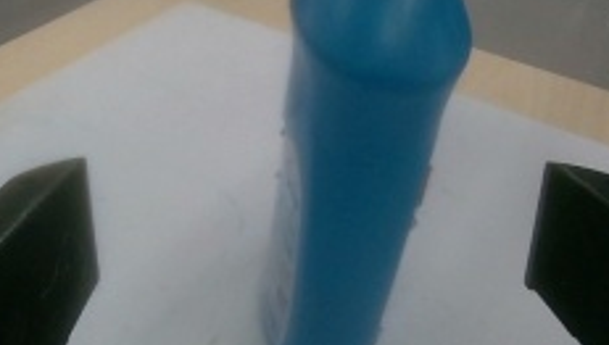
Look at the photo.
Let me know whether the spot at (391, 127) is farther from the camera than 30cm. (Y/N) N.
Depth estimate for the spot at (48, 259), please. 8.2cm.
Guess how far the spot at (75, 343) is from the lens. 25.1cm.
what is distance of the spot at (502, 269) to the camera 31.8cm.
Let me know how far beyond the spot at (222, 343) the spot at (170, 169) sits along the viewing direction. 8.6cm.
